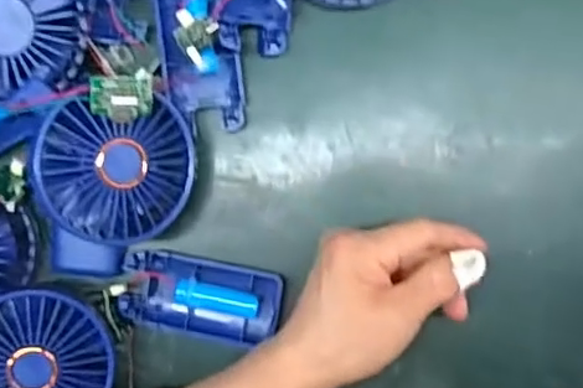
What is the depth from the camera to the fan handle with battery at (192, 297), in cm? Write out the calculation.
Edge pixels: (123, 269), (284, 301)
Physical size across the view ≈ 9.6 cm
Size in the image = √((284 - 123)² + (301 - 269)²) = 164 px
Focal length ≈ 700 px
Distance from the camera = focal length · physical size / size in the image = 700 · 9.6 / 164 = 41.0 cm
